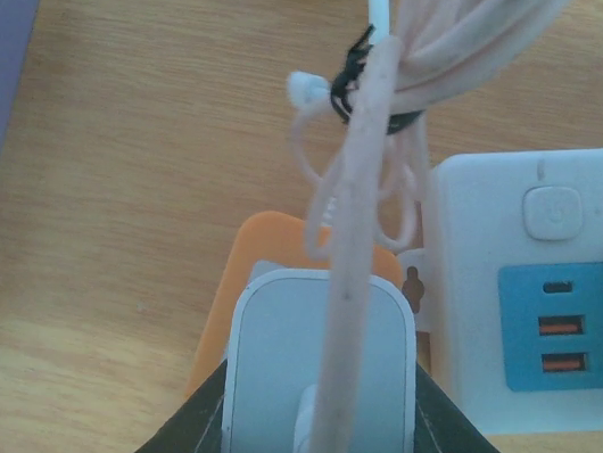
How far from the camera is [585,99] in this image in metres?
0.15

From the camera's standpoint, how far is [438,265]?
127 mm

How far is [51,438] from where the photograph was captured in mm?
154

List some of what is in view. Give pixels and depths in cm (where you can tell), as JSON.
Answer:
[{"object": "orange power strip", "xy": [211, 329], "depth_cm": 12.4}, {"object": "white power strip", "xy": [523, 283], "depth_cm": 12.0}, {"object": "bundled pinkish cable", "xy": [370, 124]}, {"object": "white plug", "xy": [319, 352], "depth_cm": 7.3}]

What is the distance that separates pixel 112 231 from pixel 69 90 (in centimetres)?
5.6

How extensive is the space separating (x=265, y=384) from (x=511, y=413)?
0.264 feet

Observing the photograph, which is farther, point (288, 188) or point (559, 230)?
point (288, 188)

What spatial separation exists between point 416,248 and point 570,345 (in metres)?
0.05

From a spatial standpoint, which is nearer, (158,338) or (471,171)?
(471,171)

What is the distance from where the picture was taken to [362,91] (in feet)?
0.20

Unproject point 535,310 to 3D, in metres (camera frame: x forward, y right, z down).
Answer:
(0.119, 0.064, 0.023)

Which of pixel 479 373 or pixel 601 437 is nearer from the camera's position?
pixel 479 373

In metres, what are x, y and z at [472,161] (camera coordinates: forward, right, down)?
(0.126, 0.049, -0.019)

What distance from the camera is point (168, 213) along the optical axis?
16.0 cm

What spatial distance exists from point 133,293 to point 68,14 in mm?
109

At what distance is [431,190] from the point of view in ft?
0.44

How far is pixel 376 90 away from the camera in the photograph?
61 millimetres

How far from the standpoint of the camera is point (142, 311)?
0.16 m
